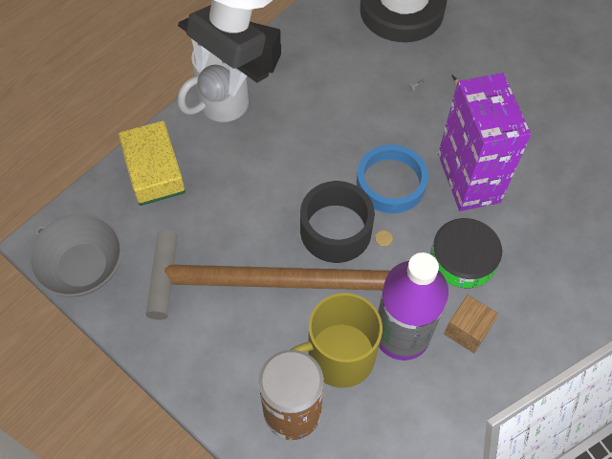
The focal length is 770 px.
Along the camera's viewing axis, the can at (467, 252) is 94.7 cm out.
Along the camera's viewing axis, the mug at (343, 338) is 92.6 cm out.
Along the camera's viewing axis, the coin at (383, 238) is 99.4 cm out.
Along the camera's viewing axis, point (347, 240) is 94.0 cm out.
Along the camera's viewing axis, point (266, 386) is 77.7 cm out.
